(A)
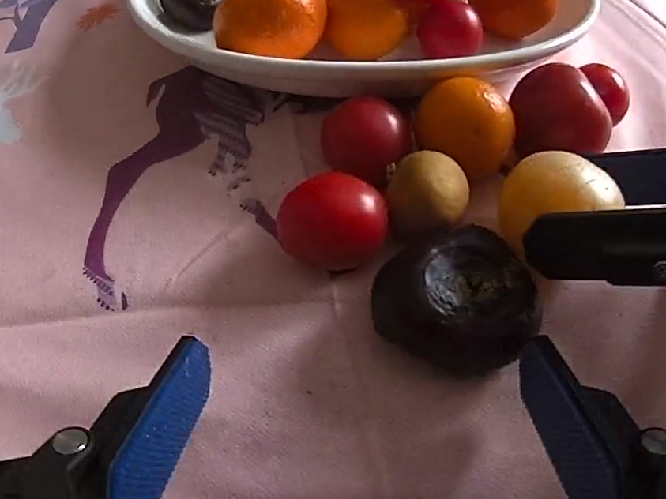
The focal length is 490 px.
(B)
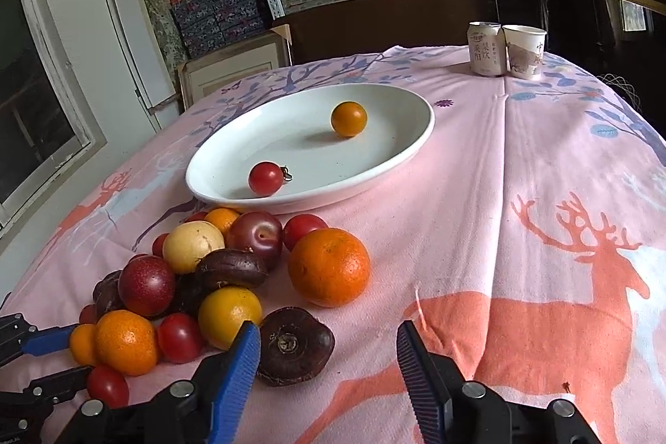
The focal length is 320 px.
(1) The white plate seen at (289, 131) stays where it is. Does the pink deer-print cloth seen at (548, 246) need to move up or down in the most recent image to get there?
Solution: up
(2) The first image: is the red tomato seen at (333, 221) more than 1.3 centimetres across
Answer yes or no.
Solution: yes
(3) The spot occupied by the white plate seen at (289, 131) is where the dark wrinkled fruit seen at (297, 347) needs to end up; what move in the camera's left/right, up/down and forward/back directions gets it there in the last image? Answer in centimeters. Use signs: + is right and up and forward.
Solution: -3.5, +19.2, +22.8
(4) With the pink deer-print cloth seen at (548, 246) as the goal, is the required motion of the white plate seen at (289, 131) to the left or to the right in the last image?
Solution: right
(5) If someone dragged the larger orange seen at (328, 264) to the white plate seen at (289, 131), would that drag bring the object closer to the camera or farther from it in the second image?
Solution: farther
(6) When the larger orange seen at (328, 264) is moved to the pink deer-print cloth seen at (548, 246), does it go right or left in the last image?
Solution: right
